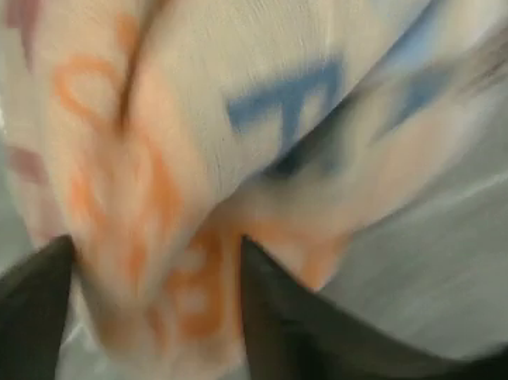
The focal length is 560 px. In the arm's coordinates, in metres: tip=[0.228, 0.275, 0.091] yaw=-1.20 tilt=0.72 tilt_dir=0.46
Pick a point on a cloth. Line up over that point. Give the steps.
Cloth: at (254, 41)
Spot straight below the gripper: (152, 251)
Error right in the picture ≈ 0.026 m
Error up in the picture ≈ 0.055 m
Picture right, in the arm's axes = (cos(yaw), sin(yaw)) = (cos(-1.20), sin(-1.20)) = (0.362, -0.932)
Picture up, in the arm's axes = (-sin(yaw), cos(yaw)) = (0.932, 0.362)
Move = error right * picture right + error up * picture up = 0.026 * (0.362, -0.932) + 0.055 * (0.932, 0.362) = (0.061, -0.004) m
Goal = tip + move = (0.228, 0.275) + (0.061, -0.004) = (0.289, 0.271) m
Distance to move = sqrt(0.061^2 + (-0.004)^2) = 0.061 m
Lined up before moving (within 0.02 m)? 0.061 >= 0.02, so no
